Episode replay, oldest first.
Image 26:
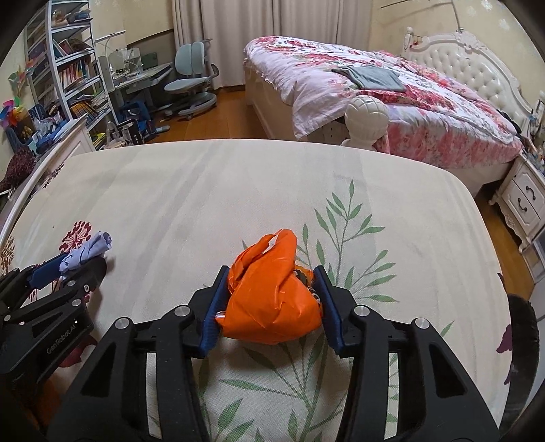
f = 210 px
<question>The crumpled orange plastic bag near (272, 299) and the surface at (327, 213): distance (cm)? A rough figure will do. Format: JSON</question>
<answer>{"answer_cm": 10}</answer>
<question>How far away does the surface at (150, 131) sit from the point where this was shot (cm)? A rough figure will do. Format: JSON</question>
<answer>{"answer_cm": 146}</answer>
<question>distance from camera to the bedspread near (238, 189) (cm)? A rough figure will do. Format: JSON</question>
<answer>{"answer_cm": 18}</answer>
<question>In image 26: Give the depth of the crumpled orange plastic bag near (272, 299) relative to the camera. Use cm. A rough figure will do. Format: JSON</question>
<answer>{"answer_cm": 7}</answer>
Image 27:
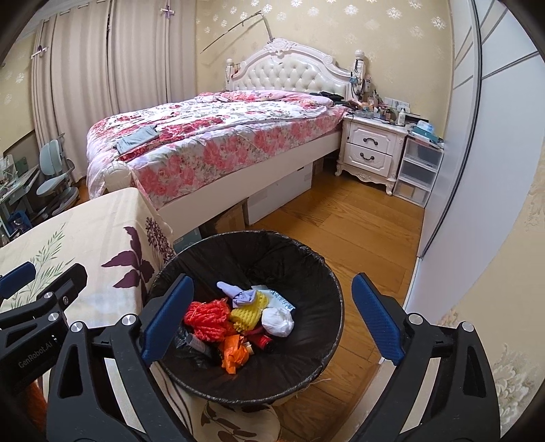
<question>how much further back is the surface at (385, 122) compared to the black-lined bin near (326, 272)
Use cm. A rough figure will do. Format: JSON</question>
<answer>{"answer_cm": 108}</answer>
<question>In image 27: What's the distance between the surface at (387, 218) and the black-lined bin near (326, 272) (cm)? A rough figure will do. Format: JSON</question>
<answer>{"answer_cm": 124}</answer>
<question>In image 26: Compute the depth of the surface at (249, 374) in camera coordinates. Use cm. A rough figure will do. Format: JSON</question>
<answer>{"answer_cm": 9}</answer>
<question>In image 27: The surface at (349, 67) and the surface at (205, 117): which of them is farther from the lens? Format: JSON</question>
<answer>{"answer": "surface at (349, 67)"}</answer>
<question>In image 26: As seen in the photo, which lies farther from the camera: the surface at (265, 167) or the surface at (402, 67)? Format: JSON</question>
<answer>{"answer": "surface at (402, 67)"}</answer>
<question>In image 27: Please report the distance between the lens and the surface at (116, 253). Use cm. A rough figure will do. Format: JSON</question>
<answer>{"answer_cm": 22}</answer>
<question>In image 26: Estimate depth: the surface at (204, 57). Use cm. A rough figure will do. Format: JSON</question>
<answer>{"answer_cm": 157}</answer>
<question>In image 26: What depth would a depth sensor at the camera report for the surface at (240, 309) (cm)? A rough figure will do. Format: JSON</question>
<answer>{"answer_cm": 7}</answer>
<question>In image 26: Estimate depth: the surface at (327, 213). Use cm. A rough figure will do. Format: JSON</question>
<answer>{"answer_cm": 16}</answer>
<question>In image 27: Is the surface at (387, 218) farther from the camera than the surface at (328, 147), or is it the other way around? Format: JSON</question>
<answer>{"answer": "surface at (328, 147)"}</answer>
